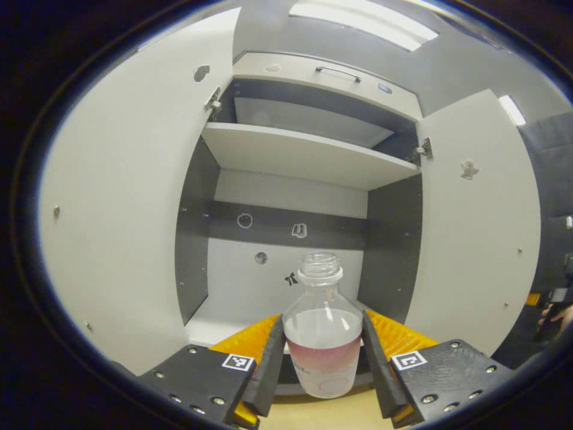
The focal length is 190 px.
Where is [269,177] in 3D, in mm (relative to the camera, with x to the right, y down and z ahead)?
(-48, -116, 509)

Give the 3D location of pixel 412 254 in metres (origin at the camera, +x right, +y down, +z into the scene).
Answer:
(0.288, 0.106, 0.365)

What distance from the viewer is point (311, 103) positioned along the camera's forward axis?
1.295 feet

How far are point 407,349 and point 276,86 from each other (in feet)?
1.671

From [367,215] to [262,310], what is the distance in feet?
1.513

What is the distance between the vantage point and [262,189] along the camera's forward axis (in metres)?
0.505

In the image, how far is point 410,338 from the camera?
0.072m

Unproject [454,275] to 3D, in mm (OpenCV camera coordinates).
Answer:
(306, 130, 235)

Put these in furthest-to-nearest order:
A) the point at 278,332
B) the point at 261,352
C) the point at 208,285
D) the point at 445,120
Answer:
the point at 208,285 → the point at 445,120 → the point at 278,332 → the point at 261,352

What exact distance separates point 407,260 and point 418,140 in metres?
0.347

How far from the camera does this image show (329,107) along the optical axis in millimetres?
397

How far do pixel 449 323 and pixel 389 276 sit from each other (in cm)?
23.2

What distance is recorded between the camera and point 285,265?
51.2cm

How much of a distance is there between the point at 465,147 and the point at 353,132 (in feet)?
1.104

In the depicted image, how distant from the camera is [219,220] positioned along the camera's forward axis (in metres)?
0.489

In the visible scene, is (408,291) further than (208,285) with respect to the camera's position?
No

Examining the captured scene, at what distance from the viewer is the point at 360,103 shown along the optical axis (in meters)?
0.353

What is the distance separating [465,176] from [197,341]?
718 mm

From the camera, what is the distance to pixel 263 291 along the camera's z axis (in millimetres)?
499

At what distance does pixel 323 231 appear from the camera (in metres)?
0.531

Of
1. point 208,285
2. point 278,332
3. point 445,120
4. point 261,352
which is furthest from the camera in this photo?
point 208,285

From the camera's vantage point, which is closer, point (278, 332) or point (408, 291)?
point (278, 332)
